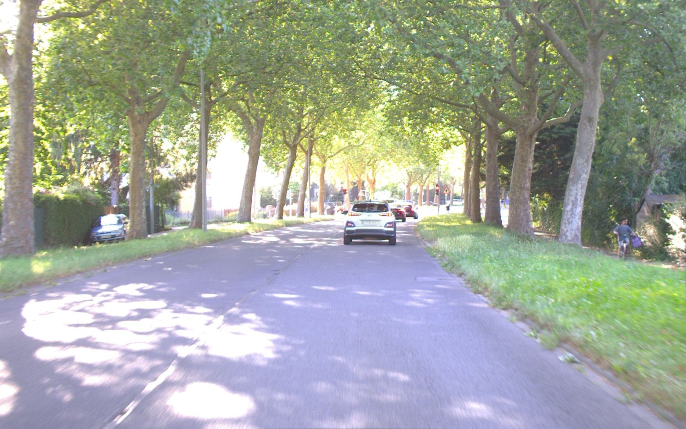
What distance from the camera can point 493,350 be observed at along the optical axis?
12564mm

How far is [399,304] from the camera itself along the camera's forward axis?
18.1 metres

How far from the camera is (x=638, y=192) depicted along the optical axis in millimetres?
52660

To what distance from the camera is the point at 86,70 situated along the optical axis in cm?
3747

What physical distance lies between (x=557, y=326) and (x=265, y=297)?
6.10 meters

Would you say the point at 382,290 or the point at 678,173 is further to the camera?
the point at 678,173

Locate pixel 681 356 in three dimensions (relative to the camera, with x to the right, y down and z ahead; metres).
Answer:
(2.98, 1.27, 10.72)

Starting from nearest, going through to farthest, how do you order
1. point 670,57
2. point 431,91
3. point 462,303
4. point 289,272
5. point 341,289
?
point 462,303 → point 341,289 → point 289,272 → point 670,57 → point 431,91

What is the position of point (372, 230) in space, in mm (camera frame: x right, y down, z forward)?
(1077, 680, 41241)

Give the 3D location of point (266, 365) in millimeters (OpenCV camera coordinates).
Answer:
(-699, 1441, 11460)

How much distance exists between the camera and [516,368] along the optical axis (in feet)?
36.9

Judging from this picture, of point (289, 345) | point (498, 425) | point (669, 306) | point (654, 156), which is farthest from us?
point (654, 156)

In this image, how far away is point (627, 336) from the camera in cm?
1227

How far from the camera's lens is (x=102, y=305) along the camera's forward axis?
17389 millimetres

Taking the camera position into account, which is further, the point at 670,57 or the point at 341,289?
the point at 670,57

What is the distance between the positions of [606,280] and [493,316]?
139 inches

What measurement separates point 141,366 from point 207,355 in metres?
0.99

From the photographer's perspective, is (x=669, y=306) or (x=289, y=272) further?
(x=289, y=272)

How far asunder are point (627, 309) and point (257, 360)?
490 centimetres

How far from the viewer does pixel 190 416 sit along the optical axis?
8582 millimetres

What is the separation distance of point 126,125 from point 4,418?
43.7 meters

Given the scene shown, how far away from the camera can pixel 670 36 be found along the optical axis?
124 feet

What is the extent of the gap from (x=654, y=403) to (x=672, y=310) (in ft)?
15.8
